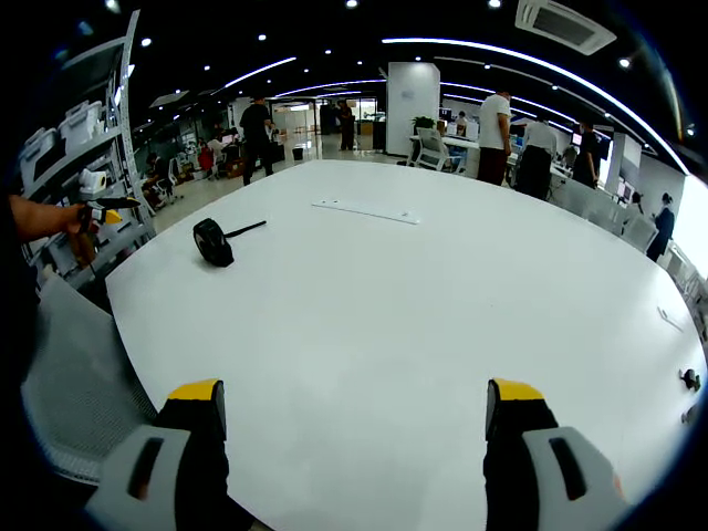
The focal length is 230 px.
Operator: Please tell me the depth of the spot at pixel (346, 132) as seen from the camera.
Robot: The spot at pixel (346, 132) is at a depth of 5321 millimetres.
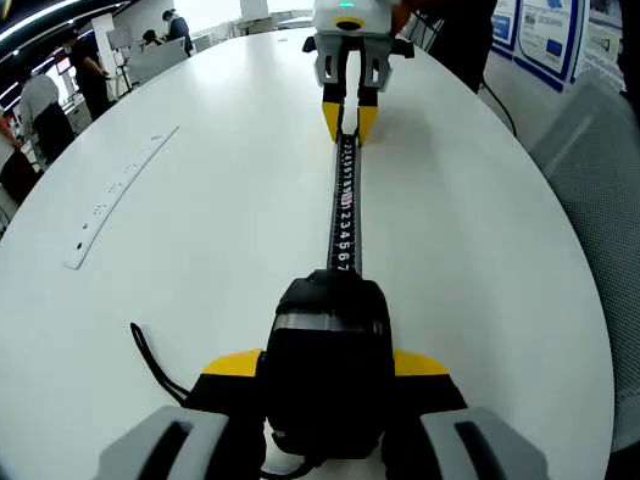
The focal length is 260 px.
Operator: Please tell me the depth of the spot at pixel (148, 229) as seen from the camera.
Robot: The spot at pixel (148, 229) is at a depth of 222 millimetres.
